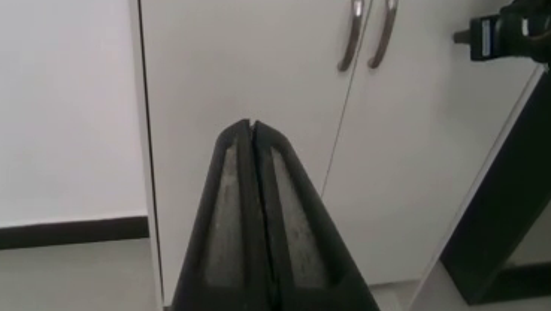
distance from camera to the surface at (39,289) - 97.3 cm
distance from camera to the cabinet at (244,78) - 54.5 cm
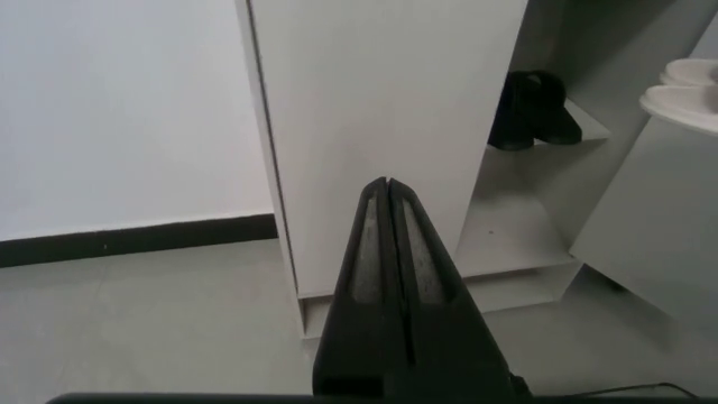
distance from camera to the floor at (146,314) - 69.0 cm
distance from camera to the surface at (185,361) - 63.2 cm
